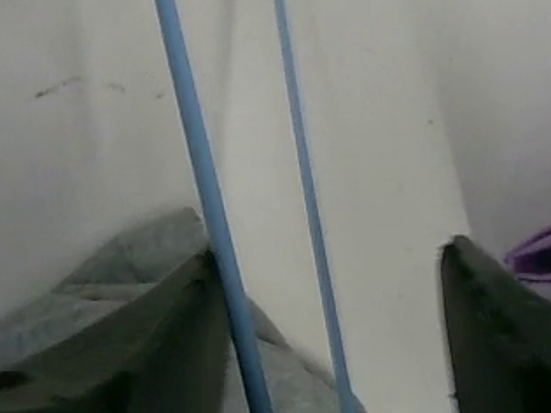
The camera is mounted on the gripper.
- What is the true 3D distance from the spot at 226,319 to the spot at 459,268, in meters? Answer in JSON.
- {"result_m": 0.045}
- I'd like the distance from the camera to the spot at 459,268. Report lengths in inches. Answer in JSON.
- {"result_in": 4.8}
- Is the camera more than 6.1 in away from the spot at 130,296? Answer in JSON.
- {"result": true}
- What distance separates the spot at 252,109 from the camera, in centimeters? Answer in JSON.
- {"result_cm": 36.8}
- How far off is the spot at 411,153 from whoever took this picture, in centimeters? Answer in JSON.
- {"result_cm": 38.2}
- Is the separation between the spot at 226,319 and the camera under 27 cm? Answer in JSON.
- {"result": true}
